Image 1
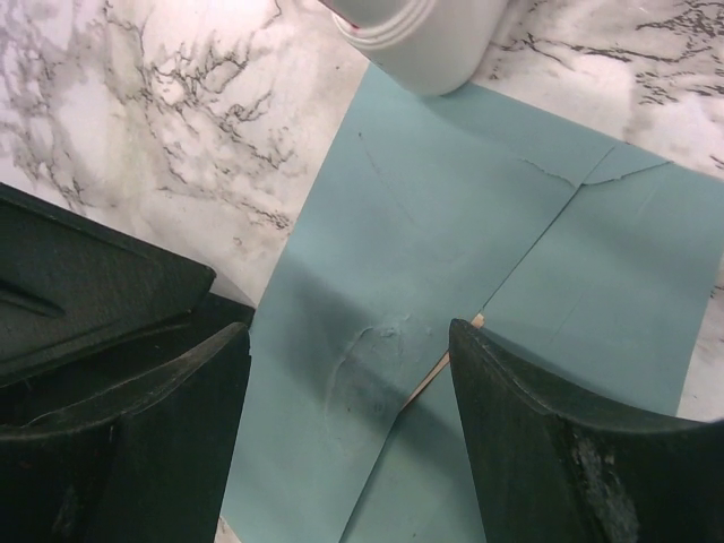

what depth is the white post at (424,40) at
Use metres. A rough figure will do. 0.11 m
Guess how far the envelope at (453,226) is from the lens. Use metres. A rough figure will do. 0.15 m
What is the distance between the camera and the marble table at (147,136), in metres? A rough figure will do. 0.25 m
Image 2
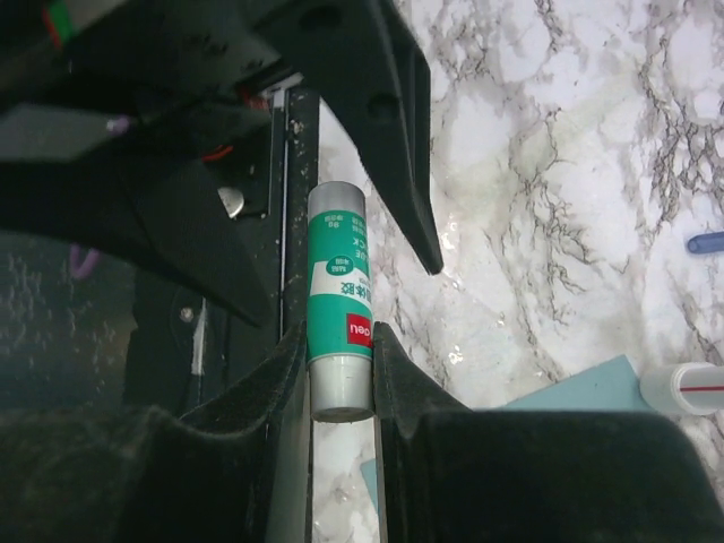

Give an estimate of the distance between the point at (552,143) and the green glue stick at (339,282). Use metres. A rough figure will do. 0.34 m
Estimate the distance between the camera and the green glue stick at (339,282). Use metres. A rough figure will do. 0.13 m
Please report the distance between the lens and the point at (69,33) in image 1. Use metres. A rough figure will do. 0.30 m
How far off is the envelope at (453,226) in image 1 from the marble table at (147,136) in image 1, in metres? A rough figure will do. 0.19 m
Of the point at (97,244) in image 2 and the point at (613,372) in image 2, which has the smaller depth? The point at (97,244) in image 2
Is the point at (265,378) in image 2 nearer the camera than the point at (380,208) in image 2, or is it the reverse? The point at (265,378) in image 2
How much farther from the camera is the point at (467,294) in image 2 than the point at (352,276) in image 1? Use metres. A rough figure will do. 0.18 m
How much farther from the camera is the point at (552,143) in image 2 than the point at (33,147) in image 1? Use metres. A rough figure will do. 0.06 m
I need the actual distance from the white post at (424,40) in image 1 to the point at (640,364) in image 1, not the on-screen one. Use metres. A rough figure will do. 0.11 m
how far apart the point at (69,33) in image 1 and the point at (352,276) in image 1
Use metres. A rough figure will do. 0.29 m
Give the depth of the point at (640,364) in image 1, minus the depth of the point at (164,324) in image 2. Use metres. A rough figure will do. -0.24 m
